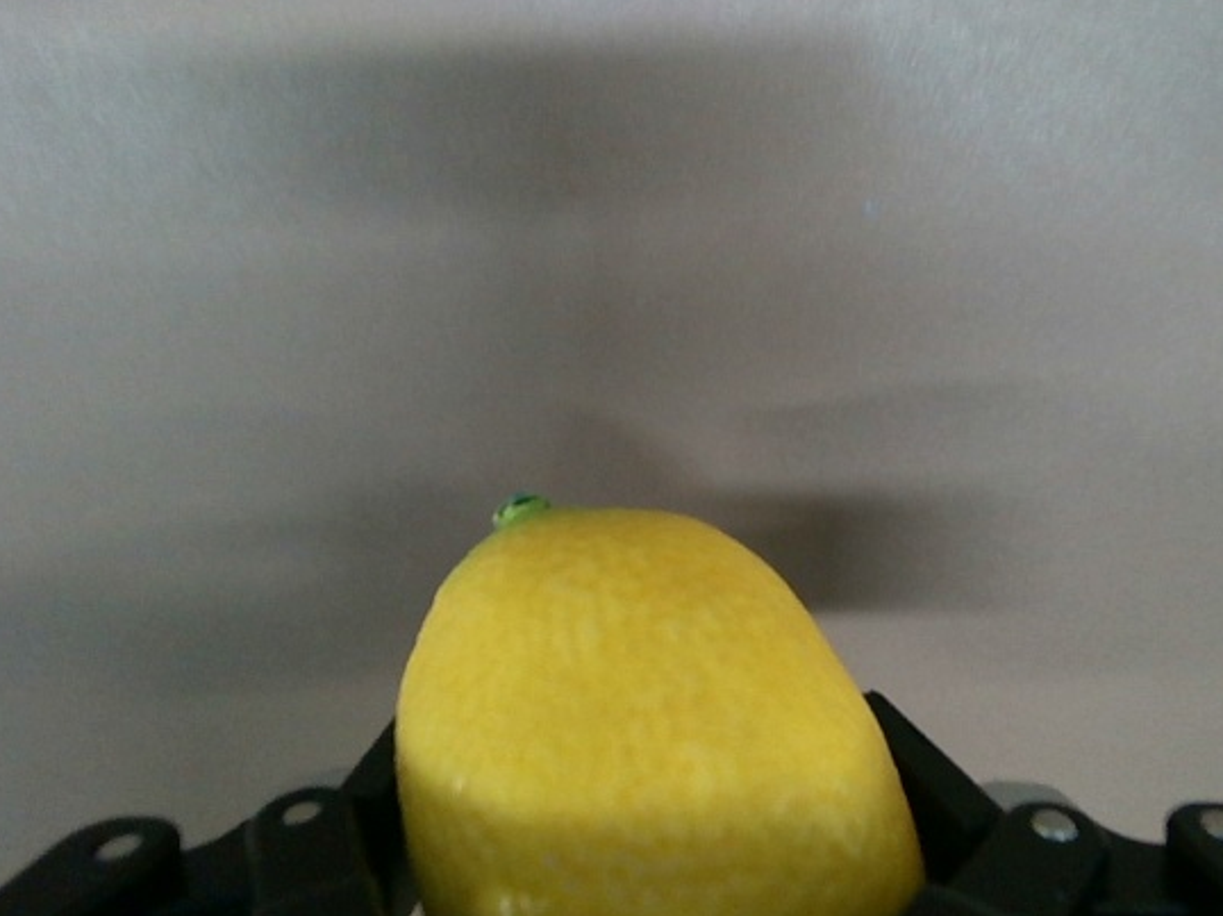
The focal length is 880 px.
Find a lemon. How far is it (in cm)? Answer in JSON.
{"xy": [637, 737], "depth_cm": 10.2}
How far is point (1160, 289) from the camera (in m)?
0.180
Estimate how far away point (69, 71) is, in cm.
17.4
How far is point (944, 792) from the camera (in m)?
0.112
